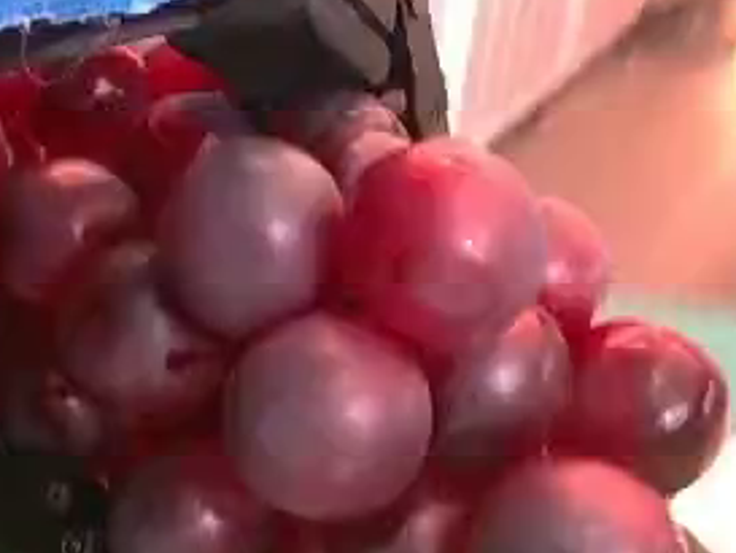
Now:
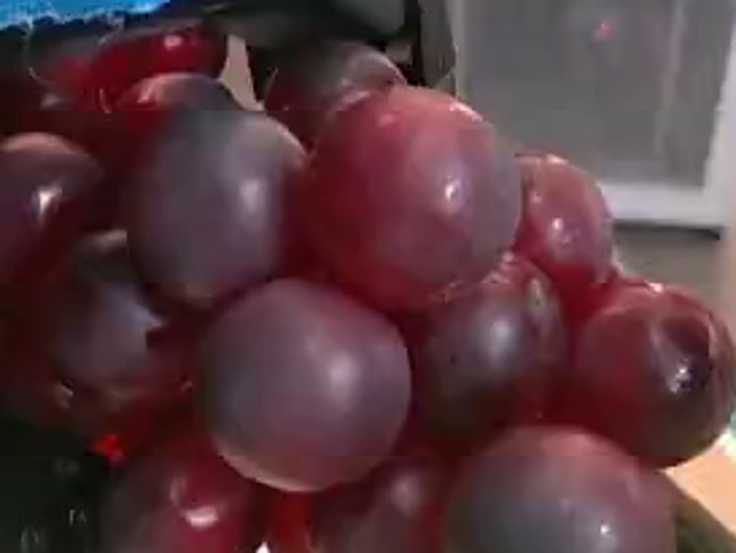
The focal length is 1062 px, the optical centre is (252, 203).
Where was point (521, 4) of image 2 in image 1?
out of view
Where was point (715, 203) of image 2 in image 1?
out of view
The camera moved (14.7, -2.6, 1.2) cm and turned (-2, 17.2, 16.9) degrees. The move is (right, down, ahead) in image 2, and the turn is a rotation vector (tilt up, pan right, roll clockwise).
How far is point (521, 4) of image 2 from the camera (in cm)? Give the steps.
Same point in image 1: out of view, so can't triangulate
Depth ≈ 151.8 cm
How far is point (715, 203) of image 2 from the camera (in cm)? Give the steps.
Same point in image 1: out of view, so can't triangulate
Depth ≈ 156.6 cm
